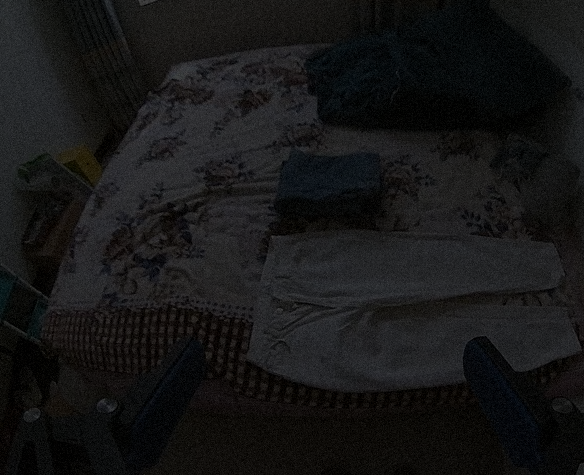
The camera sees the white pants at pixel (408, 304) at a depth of seventy-two centimetres.
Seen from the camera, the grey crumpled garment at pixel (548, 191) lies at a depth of seventy-three centimetres.
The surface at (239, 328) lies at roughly seventy-five centimetres from the camera.
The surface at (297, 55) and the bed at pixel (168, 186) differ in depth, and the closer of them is the bed at pixel (168, 186).
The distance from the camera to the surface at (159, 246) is ninety-two centimetres.
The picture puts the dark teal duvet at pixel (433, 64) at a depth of one hundred five centimetres.
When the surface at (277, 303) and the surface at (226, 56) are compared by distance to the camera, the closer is the surface at (277, 303).
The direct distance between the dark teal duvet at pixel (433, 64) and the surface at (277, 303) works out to one hundred ten centimetres.
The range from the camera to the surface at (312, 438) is ninety-nine centimetres.
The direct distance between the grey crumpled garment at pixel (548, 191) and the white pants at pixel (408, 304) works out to sixty centimetres.
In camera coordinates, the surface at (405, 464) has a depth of eighty-seven centimetres.
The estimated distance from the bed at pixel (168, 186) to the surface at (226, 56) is one hundred seven centimetres.
